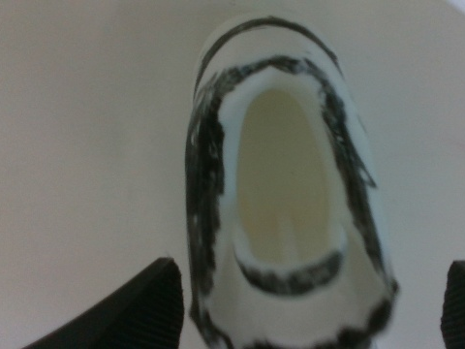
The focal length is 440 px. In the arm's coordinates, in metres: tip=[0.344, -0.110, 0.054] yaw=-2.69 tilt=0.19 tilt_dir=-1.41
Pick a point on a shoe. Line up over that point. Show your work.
Shoe: pixel (286, 184)
Spot straight below the gripper: (310, 294)
Error right in the picture ≈ -0.005 m
Error up in the picture ≈ 0.022 m
Picture right, in the arm's axes = (cos(yaw), sin(yaw)) = (cos(-2.69), sin(-2.69)) = (-0.900, -0.436)
Picture up, in the arm's axes = (-sin(yaw), cos(yaw)) = (0.436, -0.900)
Move = error right · picture right + error up · picture up = -0.005 · (-0.900, -0.436) + 0.022 · (0.436, -0.900) = (0.014, -0.018) m
Goal = tip + move = (0.344, -0.110) + (0.014, -0.018) = (0.358, -0.128) m
Length of the move = √(0.014² + (-0.018)²) = 0.023 m
Lined up already (within 0.02 m)? 0.023 ≥ 0.02, so no
